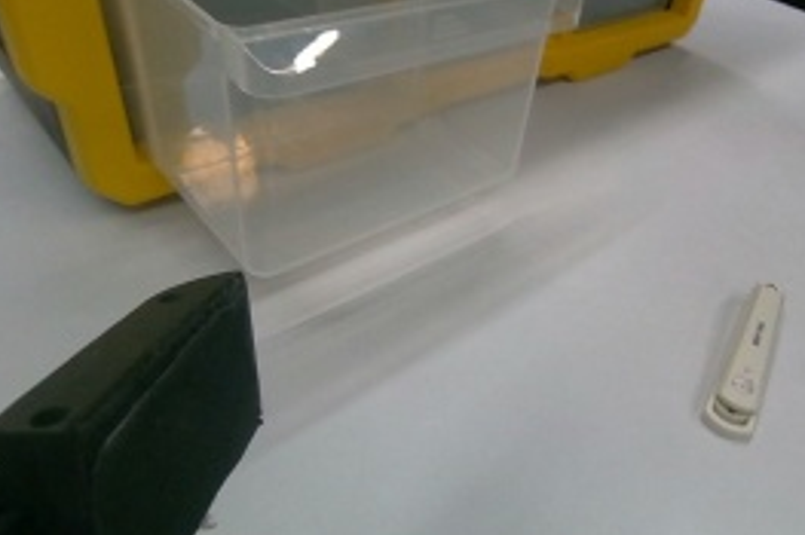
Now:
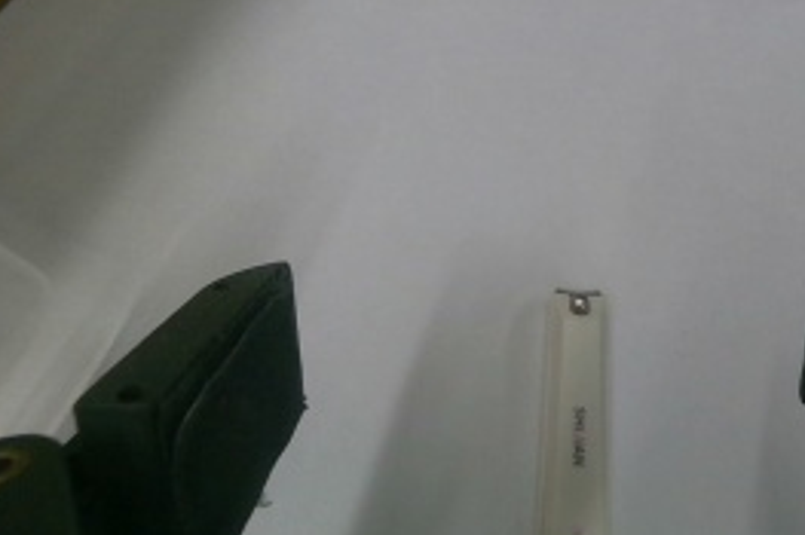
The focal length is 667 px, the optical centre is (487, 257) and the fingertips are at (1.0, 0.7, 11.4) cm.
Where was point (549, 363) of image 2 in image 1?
[746, 307]
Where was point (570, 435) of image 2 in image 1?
[754, 331]
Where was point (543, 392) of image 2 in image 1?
[738, 318]
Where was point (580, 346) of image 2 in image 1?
[768, 298]
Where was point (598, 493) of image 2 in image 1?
[764, 362]
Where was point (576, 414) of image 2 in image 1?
[759, 324]
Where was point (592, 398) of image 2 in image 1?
[770, 321]
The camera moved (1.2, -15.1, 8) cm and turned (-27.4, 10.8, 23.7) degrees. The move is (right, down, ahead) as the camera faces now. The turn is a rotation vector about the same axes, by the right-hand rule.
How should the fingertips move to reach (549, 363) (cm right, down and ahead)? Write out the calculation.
Match in image 1: (746, 307)
Lens distortion: small
With the camera's turn undone = (746, 307) rotated by (27.4, -10.8, -23.7) degrees = (561, -107)
Shift in y = -107 - 363 = -470 px
Pixels from centre = -107 - 257 = -364 px
Depth = (focal length * move down - pixels from centre * move ahead) / shift = (667 * (-15.1) - (-364) * 8) / (-470) = (-10071.7 - (-2912)) / (-470) = -7159.7 / (-470) = 15.2 cm
Right of the camera = (x - centre x) * depth / focal length = (549 - 487) * 15.2 / 667 = 1.4 cm
Down from the camera = (y - centre y) * depth / focal length = (363 - 257) * 15.2 / 667 = 2.4 cm
Offset = (right, down, depth) - fingertips = (1.4, 2.4, 15.2) - (1.0, 0.7, 11.4) = (0.4, 1.7, 3.8) cm
Would closing now pinch that exact spot? no
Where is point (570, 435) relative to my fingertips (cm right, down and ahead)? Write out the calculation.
Match in image 1: (754, 331)
Lens distortion: small
With the camera's turn undone = (754, 331) rotated by (27.4, -10.8, -23.7) degrees = (576, -83)
Shift in y = -83 - 435 = -518 px
Pixels from centre = -83 - 257 = -340 px
Depth = (focal length * move down - pixels from centre * move ahead) / shift = (667 * (-15.1) - (-340) * 8) / (-518) = (-10071.7 - (-2720)) / (-518) = -7351.7 / (-518) = 14.2 cm
Right of the camera = (x - centre x) * depth / focal length = (570 - 487) * 14.2 / 667 = 1.8 cm
Down from the camera = (y - centre y) * depth / focal length = (435 - 257) * 14.2 / 667 = 3.8 cm
Offset = (right, down, depth) - fingertips = (1.8, 3.8, 14.2) - (1.0, 0.7, 11.4) = (0.8, 3.1, 2.8) cm
Would closing now pinch that exact spot? no
